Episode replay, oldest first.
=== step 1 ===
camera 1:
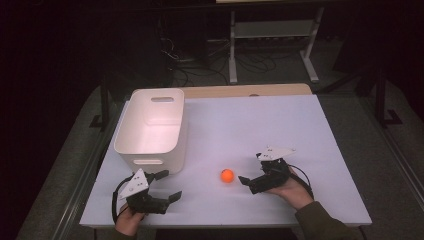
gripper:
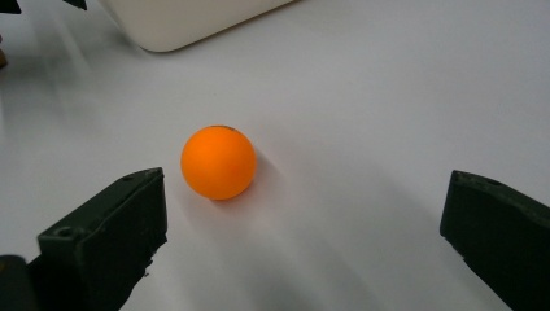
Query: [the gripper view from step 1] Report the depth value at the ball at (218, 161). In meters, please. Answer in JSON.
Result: {"estimate_m": 0.138}
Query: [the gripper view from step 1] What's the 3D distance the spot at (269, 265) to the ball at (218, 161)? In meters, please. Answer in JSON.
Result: {"estimate_m": 0.057}
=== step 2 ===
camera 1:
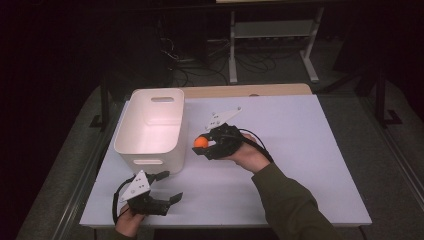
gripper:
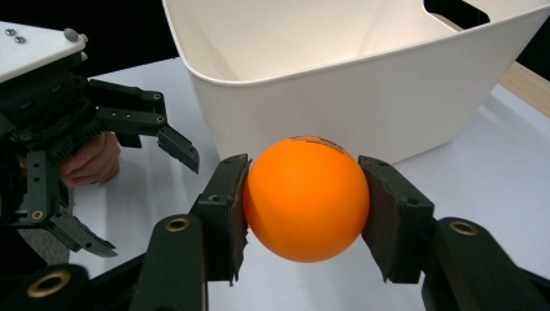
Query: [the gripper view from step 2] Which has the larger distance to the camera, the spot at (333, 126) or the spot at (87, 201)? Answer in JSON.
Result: {"estimate": "spot at (87, 201)"}
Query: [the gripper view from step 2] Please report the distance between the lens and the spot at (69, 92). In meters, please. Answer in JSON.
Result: {"estimate_m": 0.186}
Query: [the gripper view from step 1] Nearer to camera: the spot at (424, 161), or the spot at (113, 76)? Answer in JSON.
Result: {"estimate": "spot at (424, 161)"}
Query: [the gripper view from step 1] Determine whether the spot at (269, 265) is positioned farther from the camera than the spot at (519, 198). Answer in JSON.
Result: {"estimate": true}
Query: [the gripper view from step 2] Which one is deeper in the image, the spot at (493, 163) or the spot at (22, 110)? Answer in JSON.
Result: {"estimate": "spot at (493, 163)"}
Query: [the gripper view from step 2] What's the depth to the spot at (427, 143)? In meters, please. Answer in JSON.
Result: {"estimate_m": 0.267}
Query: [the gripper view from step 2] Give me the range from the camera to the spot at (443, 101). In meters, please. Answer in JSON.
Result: {"estimate_m": 0.216}
